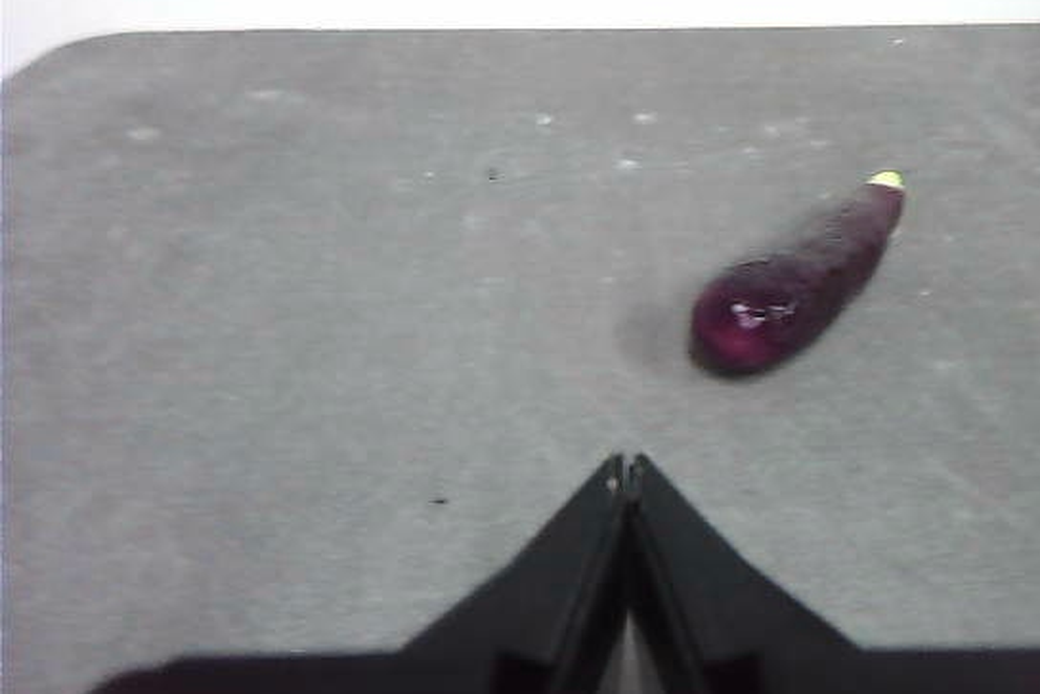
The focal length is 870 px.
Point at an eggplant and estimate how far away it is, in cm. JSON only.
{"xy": [767, 306], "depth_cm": 31.4}
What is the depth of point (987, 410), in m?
0.319
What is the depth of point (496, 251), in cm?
40.3
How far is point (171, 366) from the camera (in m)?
0.331
